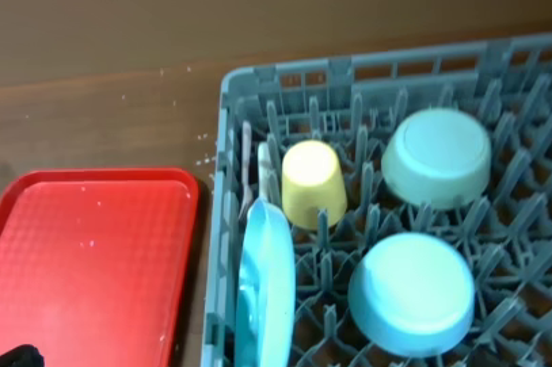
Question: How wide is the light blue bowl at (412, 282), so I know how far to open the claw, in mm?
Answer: About 107 mm.

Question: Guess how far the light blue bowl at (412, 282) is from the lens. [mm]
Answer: About 389 mm.

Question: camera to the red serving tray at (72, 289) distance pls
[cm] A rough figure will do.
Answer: About 55 cm.

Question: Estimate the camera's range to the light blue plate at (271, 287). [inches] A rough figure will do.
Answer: About 12 in.

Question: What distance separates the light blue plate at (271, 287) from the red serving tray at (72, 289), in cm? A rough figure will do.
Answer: About 35 cm.

